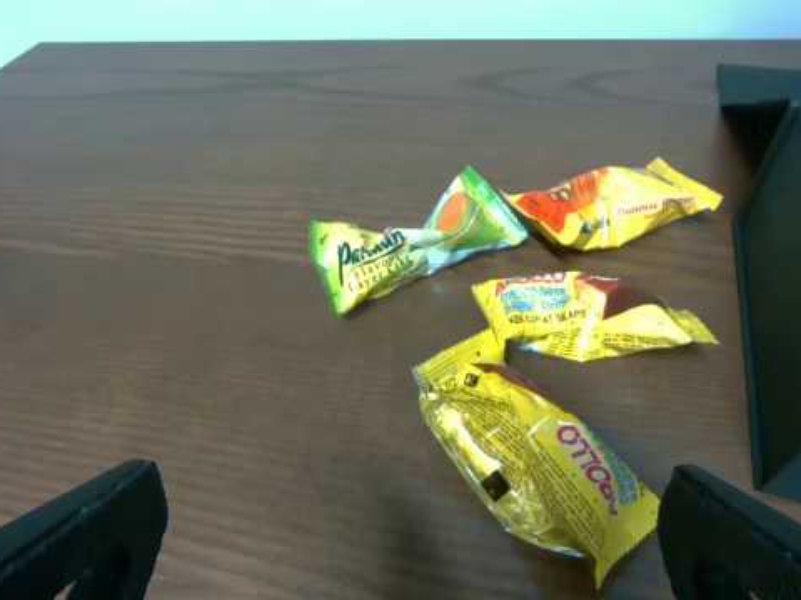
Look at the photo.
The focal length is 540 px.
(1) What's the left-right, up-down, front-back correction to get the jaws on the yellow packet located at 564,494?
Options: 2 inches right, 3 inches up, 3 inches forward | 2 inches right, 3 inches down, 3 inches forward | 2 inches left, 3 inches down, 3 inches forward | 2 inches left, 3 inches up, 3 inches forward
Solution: 2 inches right, 3 inches down, 3 inches forward
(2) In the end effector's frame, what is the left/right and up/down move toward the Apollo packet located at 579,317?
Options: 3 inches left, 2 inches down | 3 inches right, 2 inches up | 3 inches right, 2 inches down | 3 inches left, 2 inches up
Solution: 3 inches right, 2 inches down
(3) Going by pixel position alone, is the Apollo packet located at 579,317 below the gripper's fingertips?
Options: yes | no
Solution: no
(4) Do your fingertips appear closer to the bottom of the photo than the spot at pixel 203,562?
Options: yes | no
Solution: no
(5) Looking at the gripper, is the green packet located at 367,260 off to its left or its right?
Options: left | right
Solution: left
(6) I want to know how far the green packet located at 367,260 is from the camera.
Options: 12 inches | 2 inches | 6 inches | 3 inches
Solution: 12 inches
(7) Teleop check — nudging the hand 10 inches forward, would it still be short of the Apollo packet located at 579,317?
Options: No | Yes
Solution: No
